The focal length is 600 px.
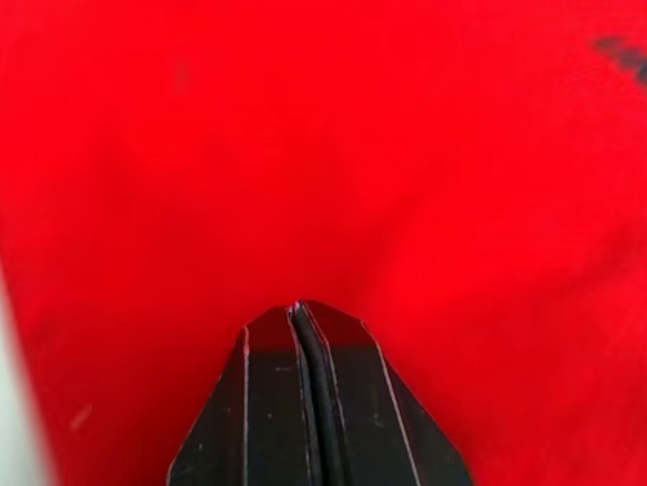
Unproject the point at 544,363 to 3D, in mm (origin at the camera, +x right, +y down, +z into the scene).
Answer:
(33, 18, 93)

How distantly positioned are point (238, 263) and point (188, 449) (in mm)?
43

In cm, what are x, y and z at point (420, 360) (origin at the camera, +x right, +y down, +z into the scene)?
(1.5, 1.8, 9.4)

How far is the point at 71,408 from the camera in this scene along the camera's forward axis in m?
0.087

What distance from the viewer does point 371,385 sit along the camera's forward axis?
0.069 metres

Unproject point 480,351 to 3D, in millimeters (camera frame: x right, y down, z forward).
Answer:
(24, 17, 95)

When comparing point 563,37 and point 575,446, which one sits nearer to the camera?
point 575,446

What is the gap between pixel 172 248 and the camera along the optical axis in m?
0.101

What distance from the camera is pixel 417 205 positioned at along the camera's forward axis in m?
0.110

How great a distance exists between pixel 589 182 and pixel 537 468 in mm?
54

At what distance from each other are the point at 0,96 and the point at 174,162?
0.043 meters

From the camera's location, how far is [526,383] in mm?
91

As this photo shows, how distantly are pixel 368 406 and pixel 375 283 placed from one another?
1.45 inches

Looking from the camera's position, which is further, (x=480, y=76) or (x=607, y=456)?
(x=480, y=76)

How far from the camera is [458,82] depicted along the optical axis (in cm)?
12.6

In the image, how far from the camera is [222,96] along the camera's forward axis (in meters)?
0.119

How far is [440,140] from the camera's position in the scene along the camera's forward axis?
0.385 feet

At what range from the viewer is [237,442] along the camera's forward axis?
0.061 meters

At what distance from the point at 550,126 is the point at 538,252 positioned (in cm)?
3.0
